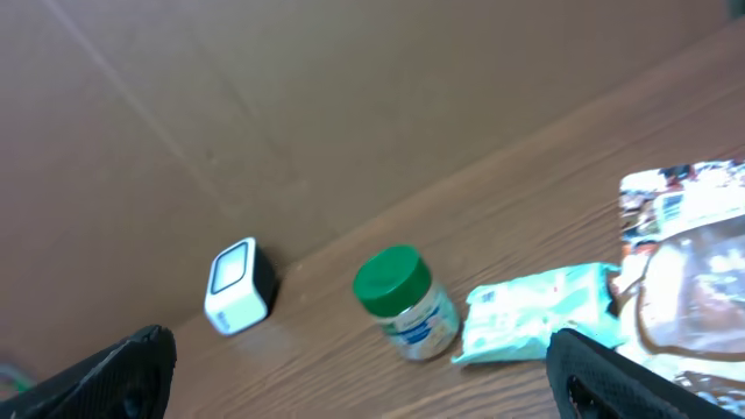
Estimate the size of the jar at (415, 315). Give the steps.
Actual size ≈ 10.0 cm
Opposite edges: (374, 257), (442, 352)
Apparent size = √((442 − 374)² + (352 − 257)²) = 117 px
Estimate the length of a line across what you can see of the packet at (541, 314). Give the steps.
Actual size ≈ 10.7 cm
Opposite edges: (464, 328), (609, 303)
Apparent size = √((609 − 464)² + (328 − 303)²) = 147 px
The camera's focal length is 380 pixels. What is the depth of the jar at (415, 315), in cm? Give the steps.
Depth = focal length × actual size ÷ apparent size = 380 × 10.0 ÷ 117 = 32.5 cm
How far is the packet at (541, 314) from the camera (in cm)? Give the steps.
Depth = focal length × actual size ÷ apparent size = 380 × 10.7 ÷ 147 = 27.7 cm
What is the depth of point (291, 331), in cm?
49.7
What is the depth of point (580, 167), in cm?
44.1
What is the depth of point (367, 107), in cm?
57.6
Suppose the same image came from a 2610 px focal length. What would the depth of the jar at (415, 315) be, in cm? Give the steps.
Depth = focal length × actual size ÷ apparent size = 2610 × 10.0 ÷ 117 = 223.1 cm
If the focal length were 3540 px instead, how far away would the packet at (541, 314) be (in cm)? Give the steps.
Depth = focal length × actual size ÷ apparent size = 3540 × 10.7 ÷ 147 = 257.7 cm
